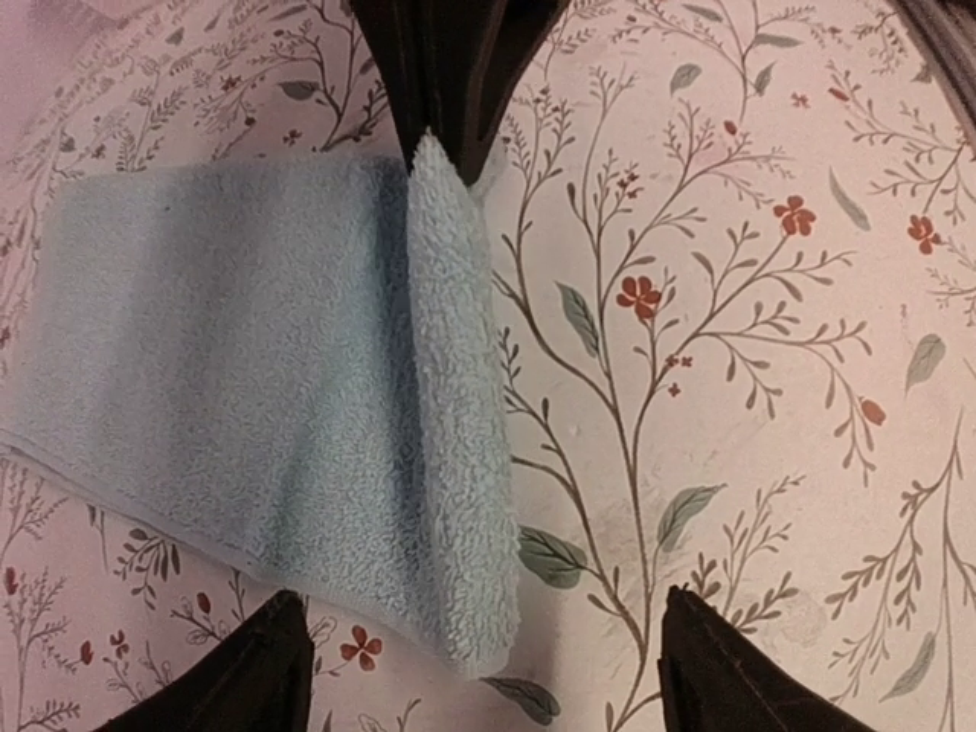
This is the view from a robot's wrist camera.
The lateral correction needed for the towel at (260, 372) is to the left.
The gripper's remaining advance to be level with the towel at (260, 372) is nine centimetres.
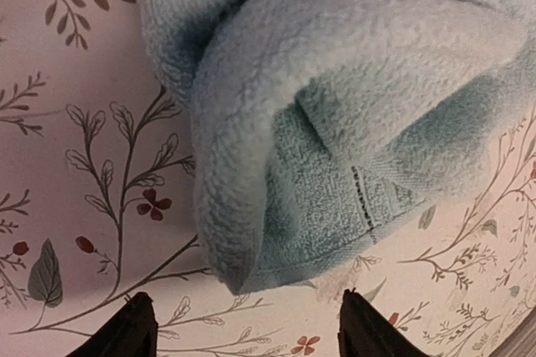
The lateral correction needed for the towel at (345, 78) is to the right.
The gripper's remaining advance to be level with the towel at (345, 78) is three centimetres.
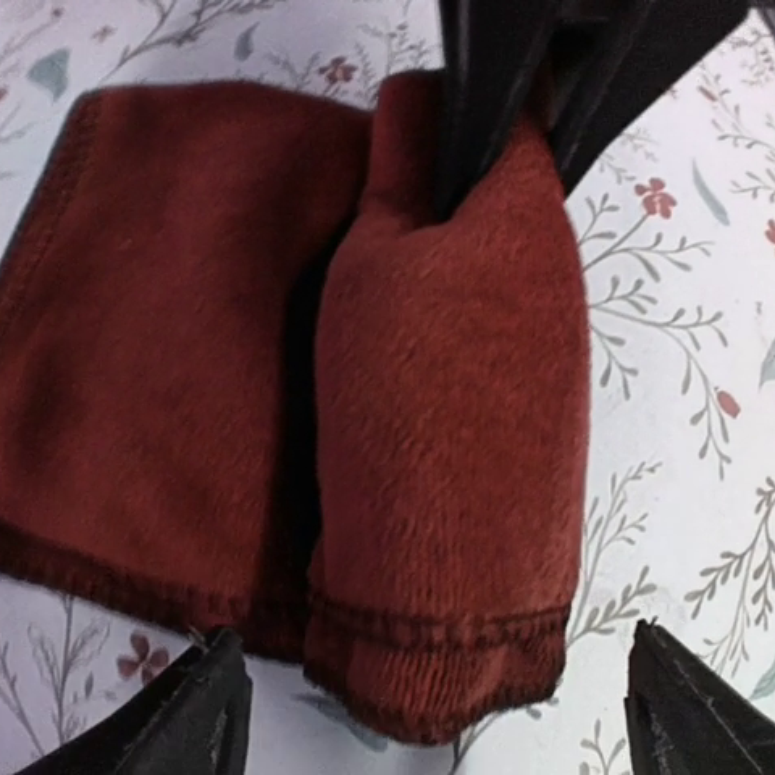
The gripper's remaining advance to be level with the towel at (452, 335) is two centimetres.
